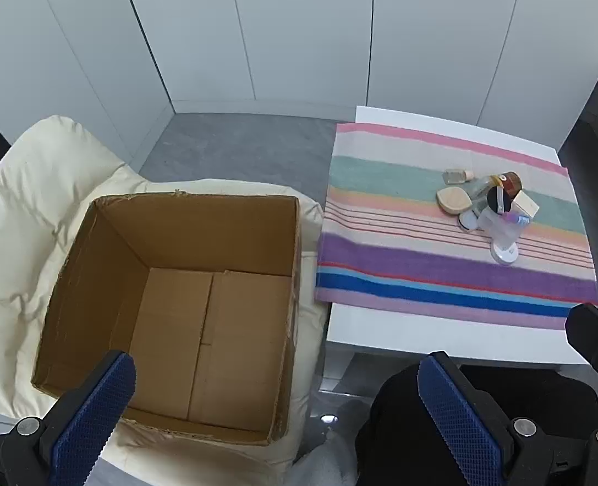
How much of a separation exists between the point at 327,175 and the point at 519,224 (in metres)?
0.787

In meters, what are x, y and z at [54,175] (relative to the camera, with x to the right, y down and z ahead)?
(-0.403, -0.119, 0.448)

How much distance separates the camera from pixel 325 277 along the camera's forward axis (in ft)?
1.741

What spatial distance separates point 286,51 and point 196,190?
852 millimetres

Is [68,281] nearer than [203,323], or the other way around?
[68,281]

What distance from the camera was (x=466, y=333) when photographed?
474 millimetres

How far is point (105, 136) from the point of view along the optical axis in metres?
1.043

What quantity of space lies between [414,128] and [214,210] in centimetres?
51.1

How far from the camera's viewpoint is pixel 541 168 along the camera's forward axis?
0.640 metres

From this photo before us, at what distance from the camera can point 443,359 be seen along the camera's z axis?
10.0 cm

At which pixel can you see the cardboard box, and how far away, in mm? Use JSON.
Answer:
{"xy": [168, 315], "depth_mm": 546}

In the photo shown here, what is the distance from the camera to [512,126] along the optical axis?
1.129 meters

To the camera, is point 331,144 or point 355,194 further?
point 331,144

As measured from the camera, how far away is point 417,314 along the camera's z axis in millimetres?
494

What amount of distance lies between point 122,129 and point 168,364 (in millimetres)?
1018

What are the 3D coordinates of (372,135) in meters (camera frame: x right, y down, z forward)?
(0.159, -0.231, 0.690)

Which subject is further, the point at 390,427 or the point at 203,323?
the point at 203,323

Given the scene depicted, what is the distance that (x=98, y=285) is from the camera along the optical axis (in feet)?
1.472
